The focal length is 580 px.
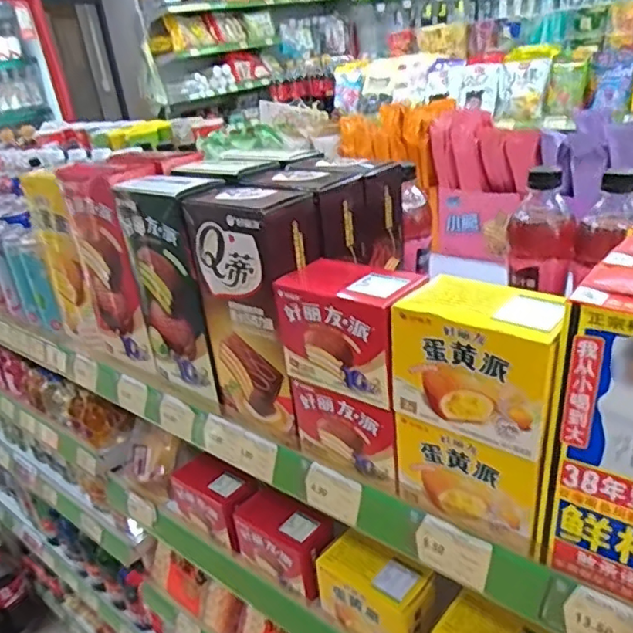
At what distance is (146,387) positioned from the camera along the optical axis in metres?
0.67

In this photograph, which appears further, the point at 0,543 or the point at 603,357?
the point at 0,543

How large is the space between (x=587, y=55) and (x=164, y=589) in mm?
1972

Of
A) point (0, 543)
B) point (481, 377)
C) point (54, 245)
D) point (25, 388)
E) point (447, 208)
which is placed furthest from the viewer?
point (0, 543)

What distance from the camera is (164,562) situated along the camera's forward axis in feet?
3.23

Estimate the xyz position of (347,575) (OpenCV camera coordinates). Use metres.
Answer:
(0.032, 0.269, 0.592)

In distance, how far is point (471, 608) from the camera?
54.0cm

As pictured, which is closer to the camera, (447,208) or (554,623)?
(554,623)

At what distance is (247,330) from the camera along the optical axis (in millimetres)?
509

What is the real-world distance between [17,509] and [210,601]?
963mm

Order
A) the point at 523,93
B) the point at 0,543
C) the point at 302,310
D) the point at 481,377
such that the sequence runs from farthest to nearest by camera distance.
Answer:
the point at 523,93 → the point at 0,543 → the point at 302,310 → the point at 481,377

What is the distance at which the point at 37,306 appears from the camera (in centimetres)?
82.5

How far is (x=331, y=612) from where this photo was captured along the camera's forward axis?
626mm

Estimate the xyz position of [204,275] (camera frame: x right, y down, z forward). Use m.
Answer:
(-0.103, -0.037, 0.529)

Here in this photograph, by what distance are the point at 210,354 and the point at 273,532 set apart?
0.766 ft

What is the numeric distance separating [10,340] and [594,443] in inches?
34.70

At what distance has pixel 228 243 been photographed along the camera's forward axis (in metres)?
0.48

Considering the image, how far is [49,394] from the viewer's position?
38.82 inches

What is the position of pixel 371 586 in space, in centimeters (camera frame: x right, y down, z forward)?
(5.5, 26.9, 57.1)

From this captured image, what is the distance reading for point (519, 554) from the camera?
40.8 cm

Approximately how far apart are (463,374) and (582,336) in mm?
80

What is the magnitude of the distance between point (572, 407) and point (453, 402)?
0.08 m

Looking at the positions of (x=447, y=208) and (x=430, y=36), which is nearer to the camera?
(x=447, y=208)
